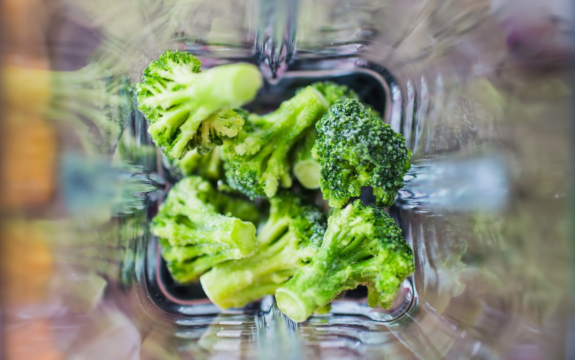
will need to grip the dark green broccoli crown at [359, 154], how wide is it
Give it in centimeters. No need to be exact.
4 cm.
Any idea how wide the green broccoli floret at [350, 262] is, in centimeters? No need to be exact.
4 cm.
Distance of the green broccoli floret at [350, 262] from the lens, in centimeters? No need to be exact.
18 cm.
